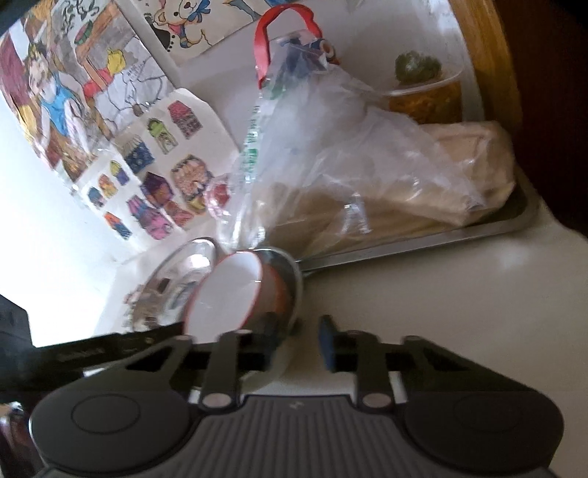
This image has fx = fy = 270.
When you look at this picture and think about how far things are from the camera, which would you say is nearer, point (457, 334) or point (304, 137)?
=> Point (457, 334).
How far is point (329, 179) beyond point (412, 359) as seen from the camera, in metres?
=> 0.134 m.
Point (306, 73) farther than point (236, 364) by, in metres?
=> 0.094 m.
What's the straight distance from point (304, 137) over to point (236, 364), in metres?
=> 0.185 m.
